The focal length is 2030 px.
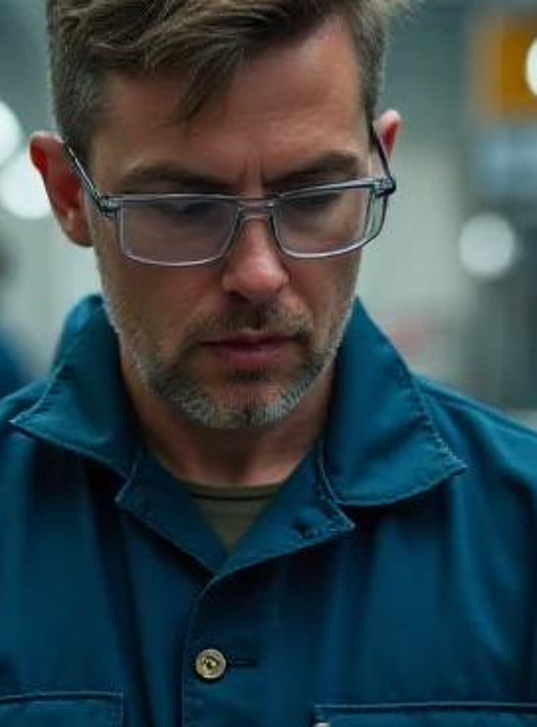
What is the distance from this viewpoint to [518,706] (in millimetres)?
1520

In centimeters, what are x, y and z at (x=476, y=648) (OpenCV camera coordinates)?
(16, 21, 153)

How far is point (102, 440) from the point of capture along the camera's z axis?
1.59 meters

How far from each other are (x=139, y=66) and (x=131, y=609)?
0.41m

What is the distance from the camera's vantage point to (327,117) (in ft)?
4.97

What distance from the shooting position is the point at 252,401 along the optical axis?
152 centimetres

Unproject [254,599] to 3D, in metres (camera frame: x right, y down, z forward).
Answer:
(-0.01, 0.18, 1.52)

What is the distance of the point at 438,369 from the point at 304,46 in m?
12.1

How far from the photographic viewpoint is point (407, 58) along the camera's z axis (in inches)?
704

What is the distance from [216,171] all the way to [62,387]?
0.82 ft

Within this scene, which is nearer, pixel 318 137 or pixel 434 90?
pixel 318 137

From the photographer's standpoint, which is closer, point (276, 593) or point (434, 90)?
point (276, 593)

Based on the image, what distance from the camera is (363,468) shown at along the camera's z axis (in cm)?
158

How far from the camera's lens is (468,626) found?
1.53 m

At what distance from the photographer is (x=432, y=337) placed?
14845 millimetres

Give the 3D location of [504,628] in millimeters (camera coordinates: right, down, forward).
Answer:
(180, 202, 1544)

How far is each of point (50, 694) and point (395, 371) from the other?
1.29ft

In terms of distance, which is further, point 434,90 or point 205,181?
point 434,90

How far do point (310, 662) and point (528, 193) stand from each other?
576 centimetres

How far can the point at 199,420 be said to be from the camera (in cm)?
154

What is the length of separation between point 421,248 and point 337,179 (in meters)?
19.2
